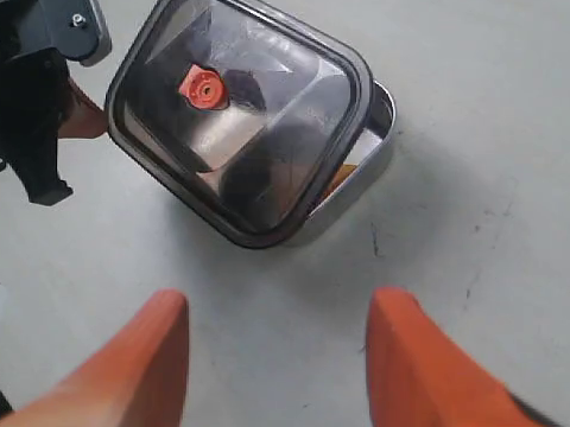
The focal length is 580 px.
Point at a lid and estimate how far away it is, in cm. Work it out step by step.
Position in the image: (240, 106)
Endpoints: (184, 200), (286, 14)
Size in the image = sqrt((286 - 184)^2 + (200 - 14)^2) = 212 px
Real size: about 16.7 cm
Depth = focal length * real size / size in the image = 580 * 16.7 / 212 = 45.7 cm
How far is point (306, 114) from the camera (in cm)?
43.9
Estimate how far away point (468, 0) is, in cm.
52.1
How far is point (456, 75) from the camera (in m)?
0.492
